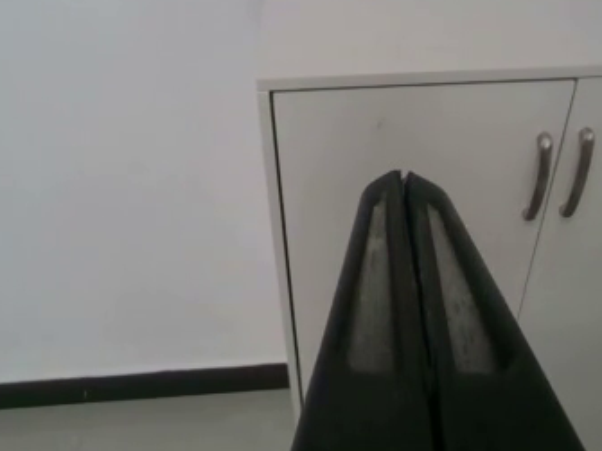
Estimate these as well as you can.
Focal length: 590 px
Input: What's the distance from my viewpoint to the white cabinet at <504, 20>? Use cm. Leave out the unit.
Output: 48.3
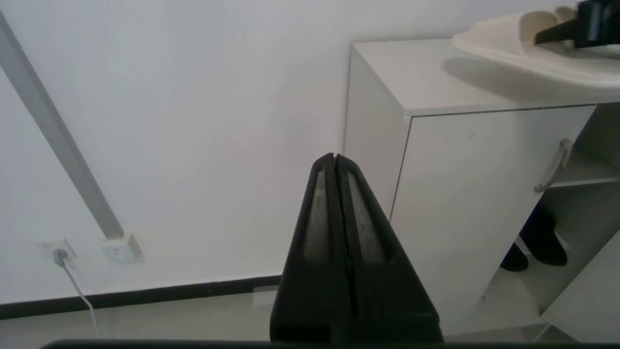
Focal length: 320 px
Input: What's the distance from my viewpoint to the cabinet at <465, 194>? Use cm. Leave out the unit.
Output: 41.3
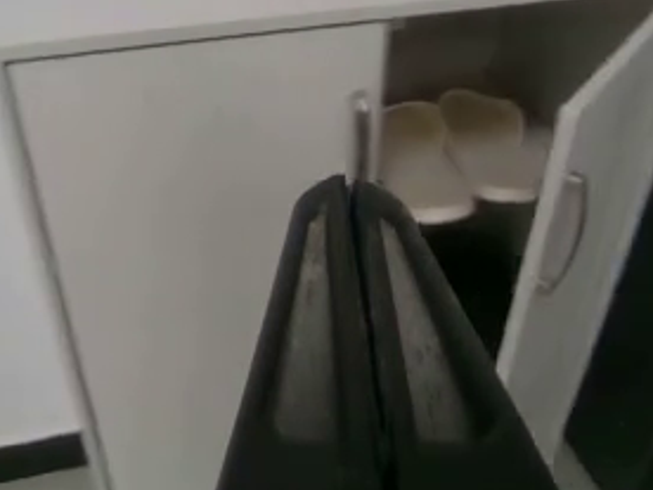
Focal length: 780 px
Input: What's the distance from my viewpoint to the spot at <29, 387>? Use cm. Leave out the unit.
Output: 92.4
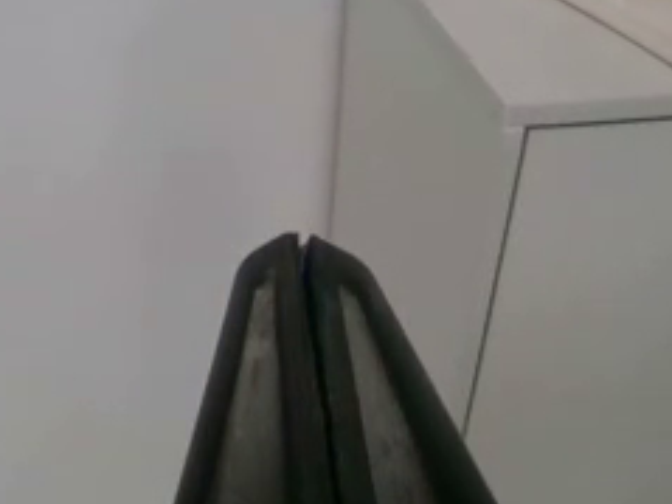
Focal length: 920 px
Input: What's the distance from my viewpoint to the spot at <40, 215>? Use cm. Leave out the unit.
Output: 62.0
